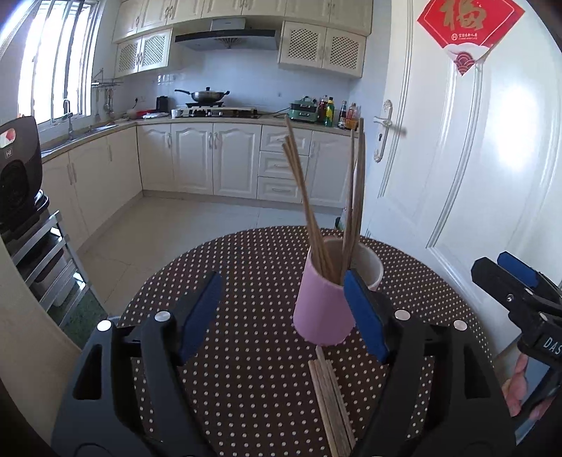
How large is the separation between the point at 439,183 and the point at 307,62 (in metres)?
1.618

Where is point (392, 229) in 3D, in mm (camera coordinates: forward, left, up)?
(675, -372, -43)

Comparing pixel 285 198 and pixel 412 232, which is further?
pixel 285 198

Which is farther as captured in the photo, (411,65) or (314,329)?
(411,65)

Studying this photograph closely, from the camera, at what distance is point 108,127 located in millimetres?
1246

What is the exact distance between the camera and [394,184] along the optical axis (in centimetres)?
67.4

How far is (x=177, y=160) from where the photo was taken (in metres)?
1.690

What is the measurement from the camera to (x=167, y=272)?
29.0 cm

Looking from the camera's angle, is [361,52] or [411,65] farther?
[361,52]

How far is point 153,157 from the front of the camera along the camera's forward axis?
166.1 centimetres

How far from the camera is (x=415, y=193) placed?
1.848ft

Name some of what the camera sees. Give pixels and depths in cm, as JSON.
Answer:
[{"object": "pink cup", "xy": [321, 309], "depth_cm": 19.5}]

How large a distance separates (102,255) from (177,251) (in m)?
0.594

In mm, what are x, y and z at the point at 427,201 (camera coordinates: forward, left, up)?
(508, -402, 42)

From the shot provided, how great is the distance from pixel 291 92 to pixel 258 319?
6.822 ft

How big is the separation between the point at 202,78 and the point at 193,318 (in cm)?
233.2

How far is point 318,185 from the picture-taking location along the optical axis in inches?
71.25

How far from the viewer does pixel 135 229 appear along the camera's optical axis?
4.595 ft
